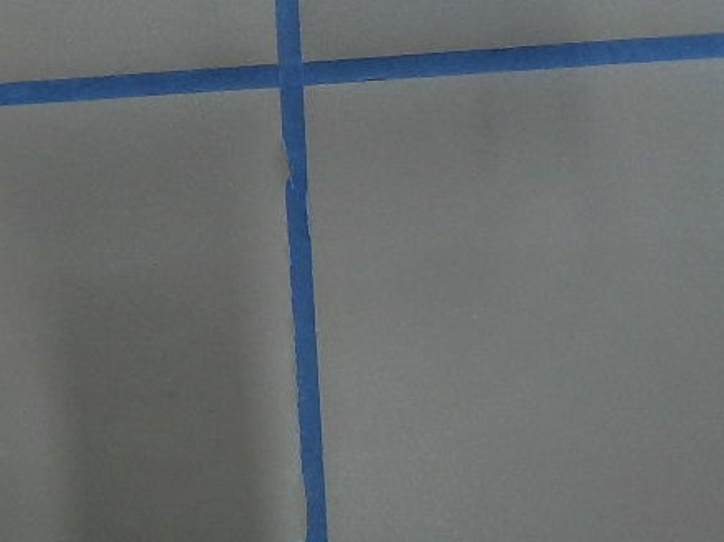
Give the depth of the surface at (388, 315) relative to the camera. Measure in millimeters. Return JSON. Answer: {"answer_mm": 337}
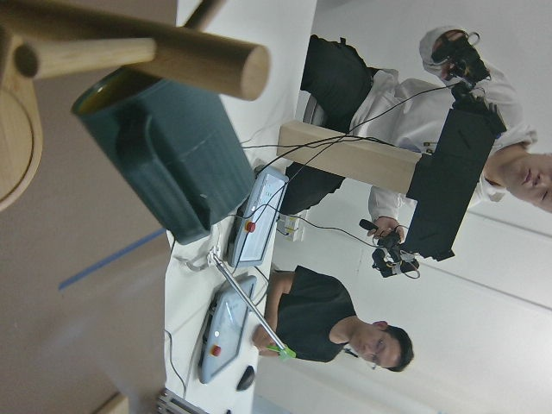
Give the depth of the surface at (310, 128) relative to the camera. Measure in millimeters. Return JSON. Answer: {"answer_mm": 1186}
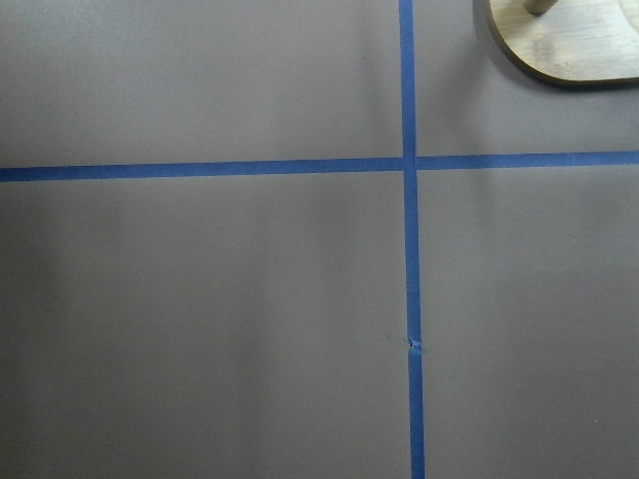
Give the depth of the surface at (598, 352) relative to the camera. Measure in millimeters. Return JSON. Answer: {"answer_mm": 356}
